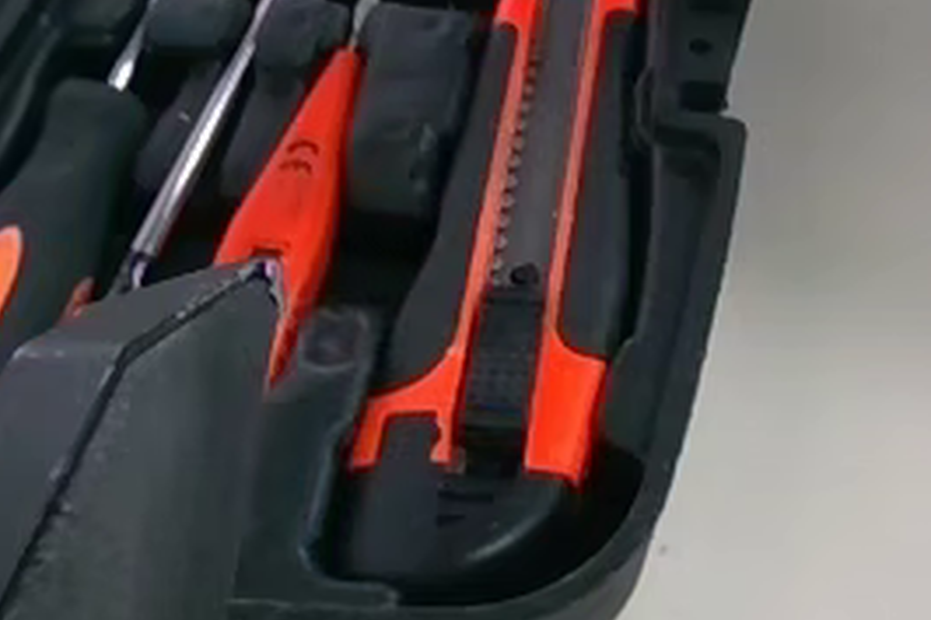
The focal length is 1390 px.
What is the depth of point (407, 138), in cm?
25.3
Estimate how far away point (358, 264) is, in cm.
24.7
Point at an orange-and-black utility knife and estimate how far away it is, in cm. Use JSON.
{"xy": [474, 443], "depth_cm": 21.5}
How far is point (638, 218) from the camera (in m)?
0.243
